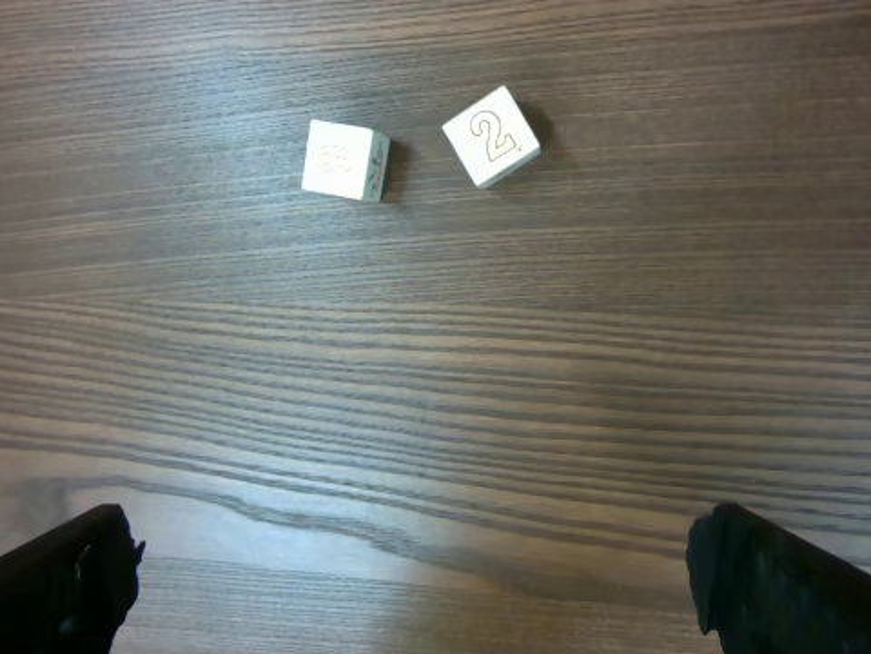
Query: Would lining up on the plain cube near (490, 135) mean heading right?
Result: Yes
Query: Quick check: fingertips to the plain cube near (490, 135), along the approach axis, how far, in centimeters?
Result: Around 17.9 cm
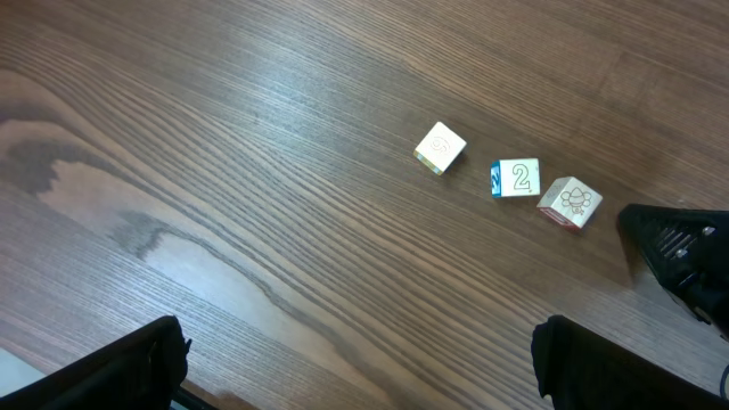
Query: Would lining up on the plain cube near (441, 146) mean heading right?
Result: Yes
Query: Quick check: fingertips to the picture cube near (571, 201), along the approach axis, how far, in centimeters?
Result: Around 18.9 cm
